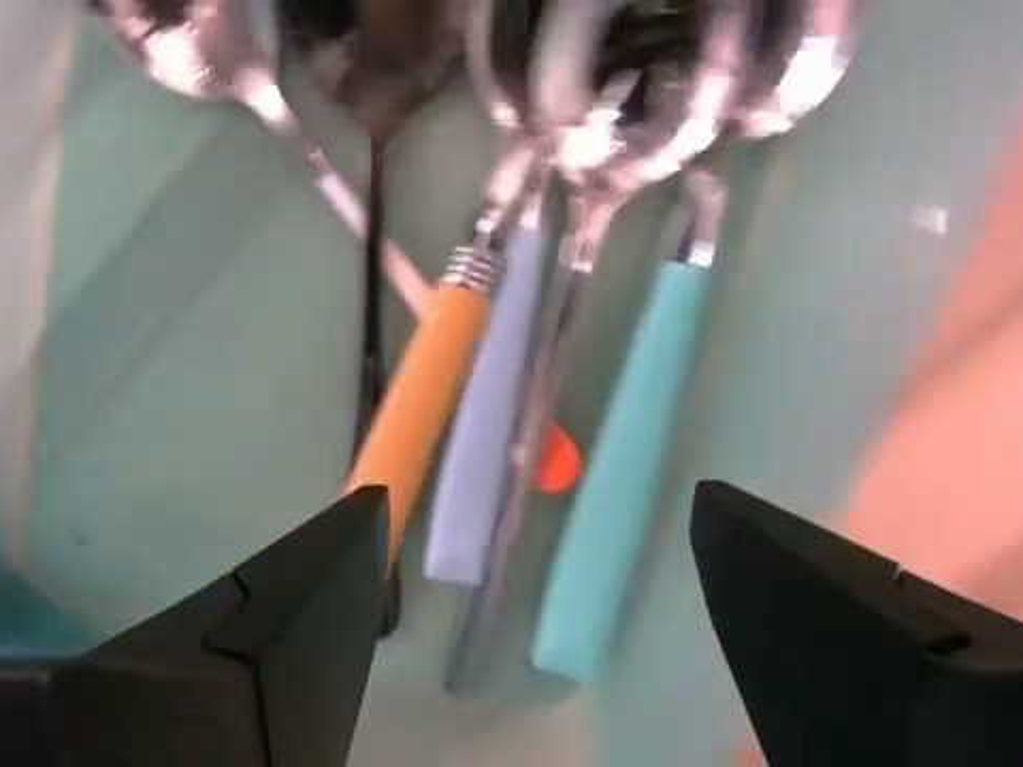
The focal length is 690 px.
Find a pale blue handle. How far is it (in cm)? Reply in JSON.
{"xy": [616, 497], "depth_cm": 17.2}
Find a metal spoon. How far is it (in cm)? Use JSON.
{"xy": [802, 60], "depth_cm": 15.0}
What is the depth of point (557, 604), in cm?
17.7
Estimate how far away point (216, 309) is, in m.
0.17
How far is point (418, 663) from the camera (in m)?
0.20
